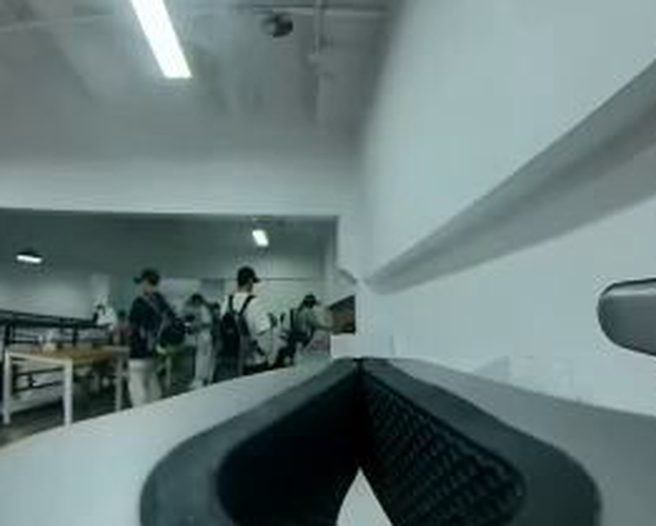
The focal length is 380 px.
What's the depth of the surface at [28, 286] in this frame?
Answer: Roughly 5.09 m.
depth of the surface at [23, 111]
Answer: Roughly 3.38 m.
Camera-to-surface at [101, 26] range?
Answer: Roughly 2.39 m.
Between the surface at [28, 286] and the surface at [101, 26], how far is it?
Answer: Roughly 4.44 m.
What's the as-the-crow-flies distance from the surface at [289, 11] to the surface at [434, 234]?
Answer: Roughly 1.62 m.
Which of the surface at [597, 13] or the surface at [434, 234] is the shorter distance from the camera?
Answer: The surface at [597, 13].
